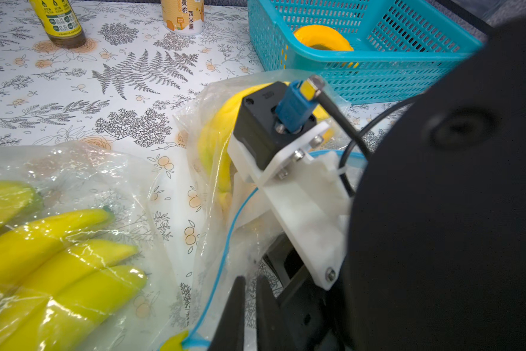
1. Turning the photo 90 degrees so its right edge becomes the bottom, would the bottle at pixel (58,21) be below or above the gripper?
above
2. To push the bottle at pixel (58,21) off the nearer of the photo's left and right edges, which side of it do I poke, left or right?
right
